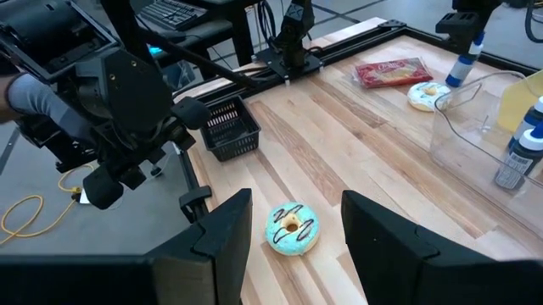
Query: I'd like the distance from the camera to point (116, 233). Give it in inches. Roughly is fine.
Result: 65
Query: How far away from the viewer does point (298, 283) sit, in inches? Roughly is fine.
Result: 15
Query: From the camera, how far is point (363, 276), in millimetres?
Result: 87
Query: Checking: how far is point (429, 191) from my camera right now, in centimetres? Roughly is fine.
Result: 44
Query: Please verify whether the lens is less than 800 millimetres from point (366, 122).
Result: yes
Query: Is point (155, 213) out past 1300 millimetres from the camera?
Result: yes
